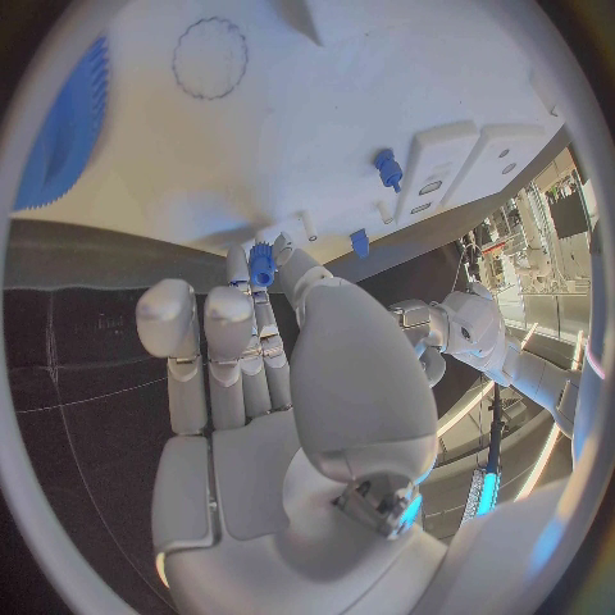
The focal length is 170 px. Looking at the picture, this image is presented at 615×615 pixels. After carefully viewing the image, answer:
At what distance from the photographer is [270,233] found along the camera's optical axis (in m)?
0.146

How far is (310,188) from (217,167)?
0.063 metres

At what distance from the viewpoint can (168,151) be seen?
0.049 meters

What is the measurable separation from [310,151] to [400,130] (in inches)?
2.21

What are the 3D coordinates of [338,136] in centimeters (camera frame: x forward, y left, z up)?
(7.4, -2.0, 7.2)

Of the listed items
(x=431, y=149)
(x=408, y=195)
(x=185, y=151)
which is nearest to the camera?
(x=185, y=151)

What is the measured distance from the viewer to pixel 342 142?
78 mm

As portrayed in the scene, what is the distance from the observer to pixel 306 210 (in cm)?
13.2

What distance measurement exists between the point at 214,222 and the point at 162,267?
2.71 inches

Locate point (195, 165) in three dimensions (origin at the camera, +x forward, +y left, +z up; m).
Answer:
(0.062, 0.050, 0.053)

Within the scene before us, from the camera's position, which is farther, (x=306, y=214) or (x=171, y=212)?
(x=306, y=214)

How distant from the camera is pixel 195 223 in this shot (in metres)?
0.097

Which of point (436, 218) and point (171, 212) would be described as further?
point (436, 218)

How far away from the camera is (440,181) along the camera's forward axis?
0.110 meters

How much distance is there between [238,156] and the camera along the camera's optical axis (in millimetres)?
69

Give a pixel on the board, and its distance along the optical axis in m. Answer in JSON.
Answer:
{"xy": [256, 142], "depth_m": 0.065}

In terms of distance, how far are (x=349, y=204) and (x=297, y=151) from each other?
76 millimetres

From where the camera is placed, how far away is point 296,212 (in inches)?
5.12
